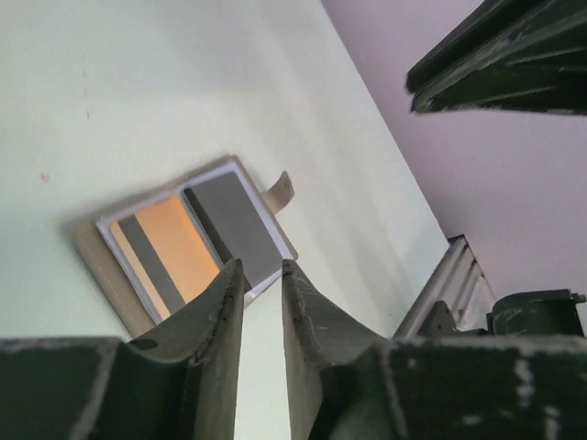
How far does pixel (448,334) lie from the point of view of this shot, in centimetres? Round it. Close to 49 centimetres.
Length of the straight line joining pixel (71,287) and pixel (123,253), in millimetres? Roughly 32 millimetres.
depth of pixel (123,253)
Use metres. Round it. The camera is 0.22 metres from pixel (123,253).
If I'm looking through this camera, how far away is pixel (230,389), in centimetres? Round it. Roughly 9 centimetres from the viewpoint.
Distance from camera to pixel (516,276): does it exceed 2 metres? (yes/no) No.
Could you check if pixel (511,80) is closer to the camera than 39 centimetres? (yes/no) Yes.
